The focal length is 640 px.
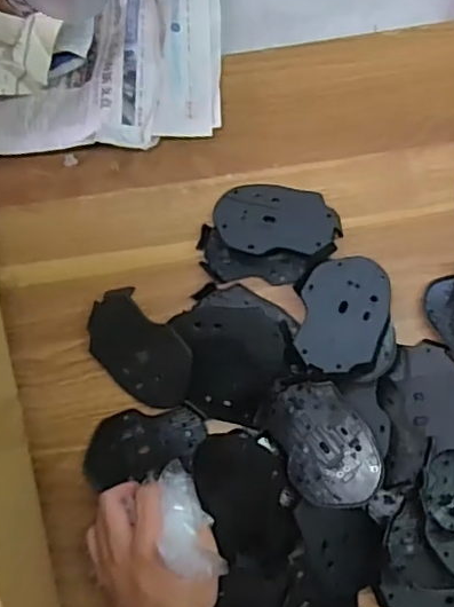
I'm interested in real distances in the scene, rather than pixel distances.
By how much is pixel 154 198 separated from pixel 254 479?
0.279 m

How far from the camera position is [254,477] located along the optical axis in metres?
0.564

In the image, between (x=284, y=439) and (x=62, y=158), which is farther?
(x=62, y=158)

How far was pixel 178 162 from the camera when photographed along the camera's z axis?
625mm

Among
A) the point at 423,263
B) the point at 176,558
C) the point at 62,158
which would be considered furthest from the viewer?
the point at 62,158

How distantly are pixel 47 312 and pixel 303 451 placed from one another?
0.275 metres

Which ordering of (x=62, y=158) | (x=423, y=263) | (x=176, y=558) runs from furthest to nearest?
(x=62, y=158)
(x=423, y=263)
(x=176, y=558)

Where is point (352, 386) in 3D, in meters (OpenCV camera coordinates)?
(0.107, 0.070, 0.534)

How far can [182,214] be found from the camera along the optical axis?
2.018 feet

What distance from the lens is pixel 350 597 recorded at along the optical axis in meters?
0.541

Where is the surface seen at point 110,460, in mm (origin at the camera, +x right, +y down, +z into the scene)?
(-108, 146, 594)

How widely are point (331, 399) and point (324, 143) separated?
245 millimetres

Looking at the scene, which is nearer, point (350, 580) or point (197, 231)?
point (350, 580)

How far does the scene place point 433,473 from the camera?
512 millimetres

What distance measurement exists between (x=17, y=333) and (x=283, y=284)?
254 mm

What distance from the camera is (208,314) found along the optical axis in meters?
0.586

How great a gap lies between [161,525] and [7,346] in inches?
8.62

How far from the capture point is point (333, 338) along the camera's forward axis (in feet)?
1.761

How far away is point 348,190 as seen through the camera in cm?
59.9

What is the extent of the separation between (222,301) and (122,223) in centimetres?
12.4

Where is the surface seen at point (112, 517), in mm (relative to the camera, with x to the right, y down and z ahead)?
(-97, 181, 540)

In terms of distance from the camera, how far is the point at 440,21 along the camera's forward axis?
64.0 centimetres

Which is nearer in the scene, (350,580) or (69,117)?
(350,580)
